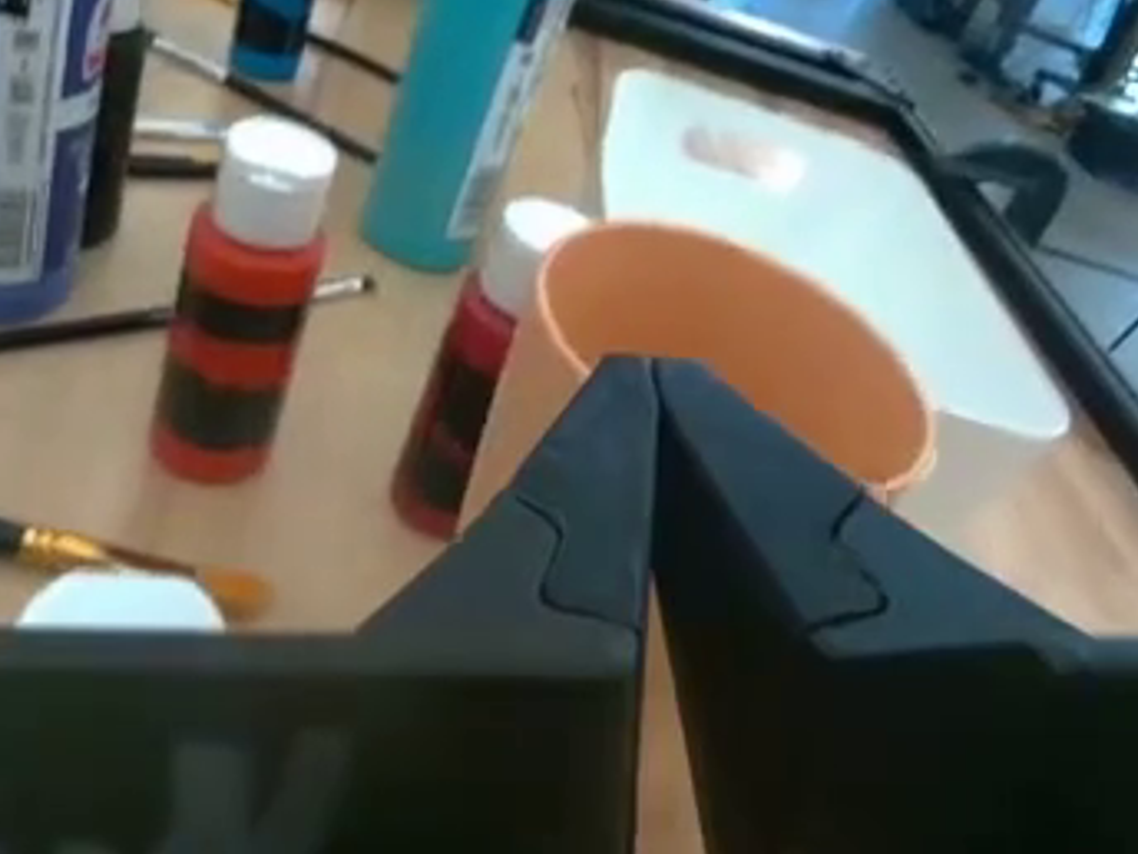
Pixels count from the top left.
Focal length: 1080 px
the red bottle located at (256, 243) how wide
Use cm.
3.0
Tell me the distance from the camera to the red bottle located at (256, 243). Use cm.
25.7
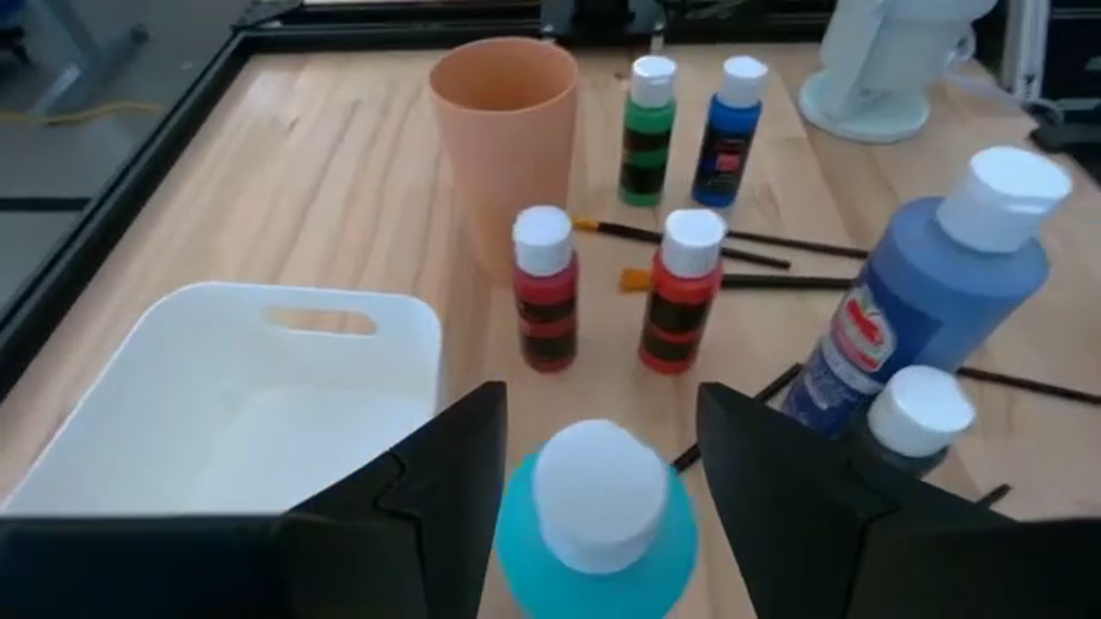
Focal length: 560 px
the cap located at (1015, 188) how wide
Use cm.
2.7
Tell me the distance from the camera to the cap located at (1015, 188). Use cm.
16.7
